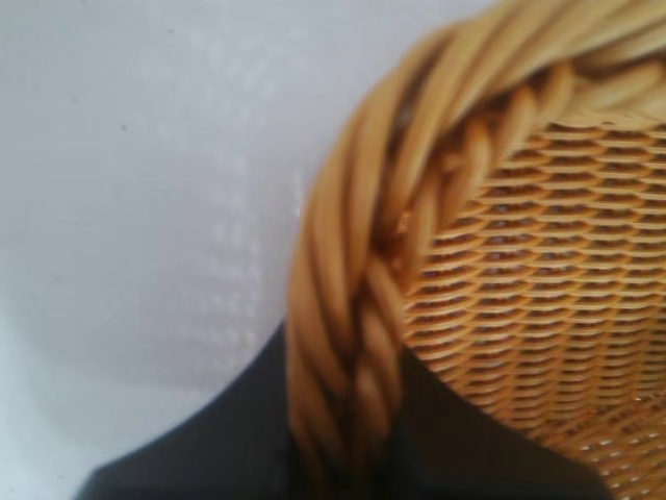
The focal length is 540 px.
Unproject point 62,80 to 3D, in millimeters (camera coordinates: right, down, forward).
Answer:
(-68, -38, 134)

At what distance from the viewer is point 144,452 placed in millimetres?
64

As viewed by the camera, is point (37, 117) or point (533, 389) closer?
point (37, 117)

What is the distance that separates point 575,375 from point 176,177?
15.5cm

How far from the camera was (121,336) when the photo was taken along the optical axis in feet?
0.530

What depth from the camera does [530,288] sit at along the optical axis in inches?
7.15

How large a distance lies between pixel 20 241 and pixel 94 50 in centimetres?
5.4

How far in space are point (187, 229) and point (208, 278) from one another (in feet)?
0.056

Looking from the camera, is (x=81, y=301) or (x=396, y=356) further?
(x=81, y=301)

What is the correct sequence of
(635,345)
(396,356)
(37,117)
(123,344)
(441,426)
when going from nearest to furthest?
1. (441,426)
2. (396,356)
3. (37,117)
4. (123,344)
5. (635,345)

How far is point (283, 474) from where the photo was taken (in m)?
0.060

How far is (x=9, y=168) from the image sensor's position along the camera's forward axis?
137 millimetres

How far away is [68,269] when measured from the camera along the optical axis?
5.91 inches

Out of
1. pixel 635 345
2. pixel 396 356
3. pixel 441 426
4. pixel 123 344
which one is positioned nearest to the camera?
pixel 441 426

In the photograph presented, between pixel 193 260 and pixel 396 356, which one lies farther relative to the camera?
pixel 193 260

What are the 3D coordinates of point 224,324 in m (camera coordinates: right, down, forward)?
(-0.037, 0.028, 0.171)

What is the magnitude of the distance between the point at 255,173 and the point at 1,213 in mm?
66

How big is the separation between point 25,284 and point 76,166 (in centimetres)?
3.6

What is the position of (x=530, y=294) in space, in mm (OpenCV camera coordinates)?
(64, 20, 182)

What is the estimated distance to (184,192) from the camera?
153 mm

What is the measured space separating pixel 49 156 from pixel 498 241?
0.133 m

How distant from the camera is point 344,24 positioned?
0.497 ft

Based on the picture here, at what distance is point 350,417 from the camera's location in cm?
9.4
